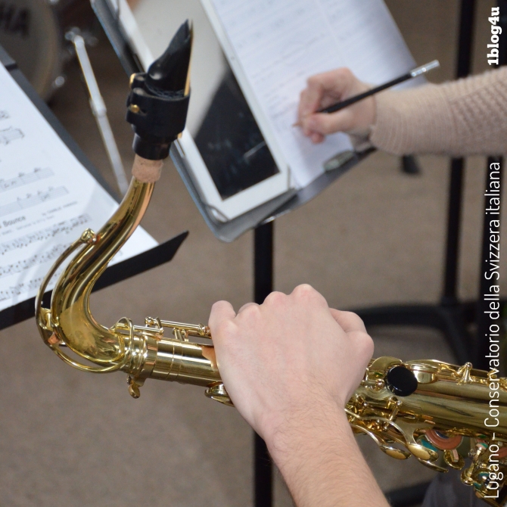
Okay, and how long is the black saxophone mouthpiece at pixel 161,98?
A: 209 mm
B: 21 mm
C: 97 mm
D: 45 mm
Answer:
C
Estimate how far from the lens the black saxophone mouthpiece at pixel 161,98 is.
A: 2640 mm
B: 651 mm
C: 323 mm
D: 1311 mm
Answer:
B
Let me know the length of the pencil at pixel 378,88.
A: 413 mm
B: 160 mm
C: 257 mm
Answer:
B
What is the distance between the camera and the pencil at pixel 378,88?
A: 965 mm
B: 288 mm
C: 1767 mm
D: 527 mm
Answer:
A
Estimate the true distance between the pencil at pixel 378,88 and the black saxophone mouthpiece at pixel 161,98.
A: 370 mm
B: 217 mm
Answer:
A
